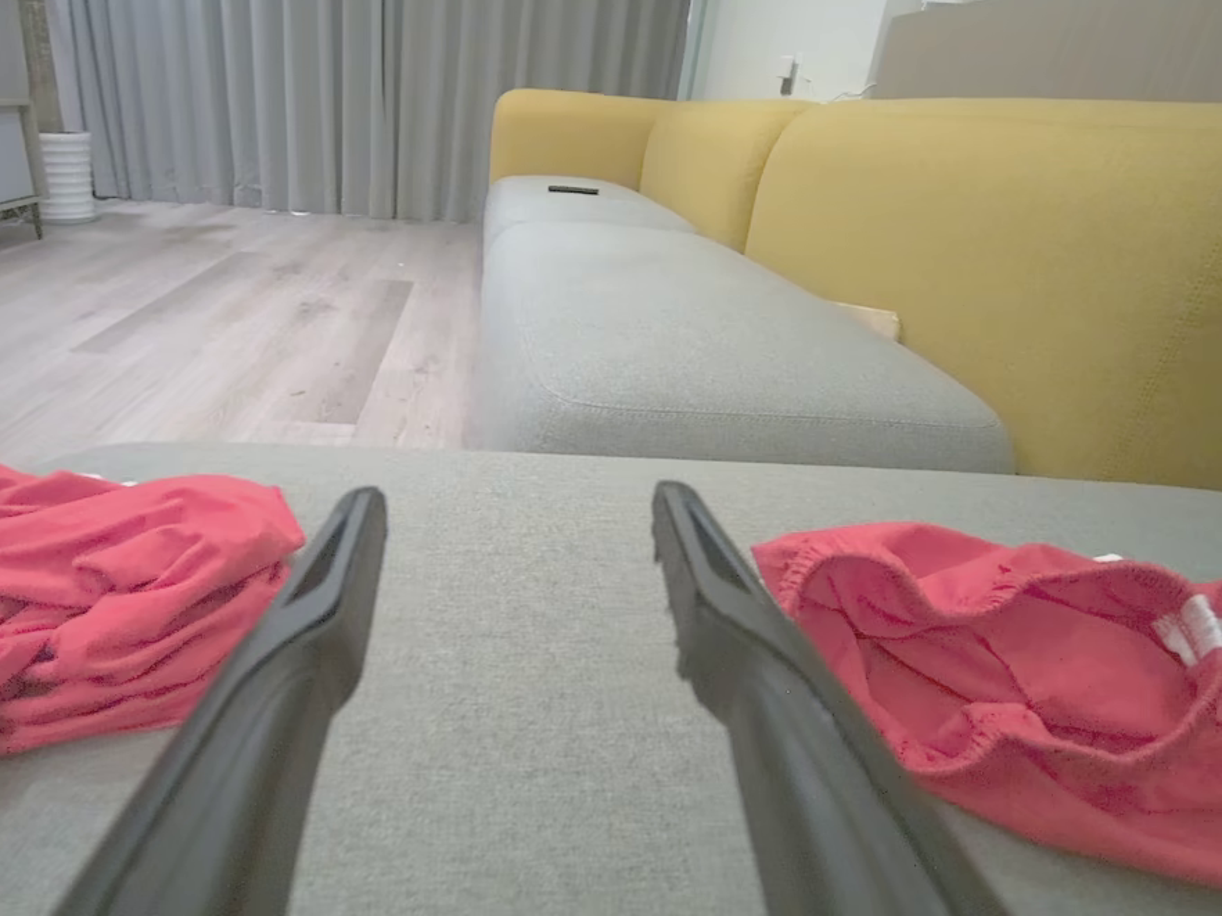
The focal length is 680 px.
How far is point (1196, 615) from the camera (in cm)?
23.2
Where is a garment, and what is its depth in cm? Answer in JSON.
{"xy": [1042, 694], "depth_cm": 24.8}
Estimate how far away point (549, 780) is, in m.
0.239
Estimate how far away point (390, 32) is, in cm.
334.4
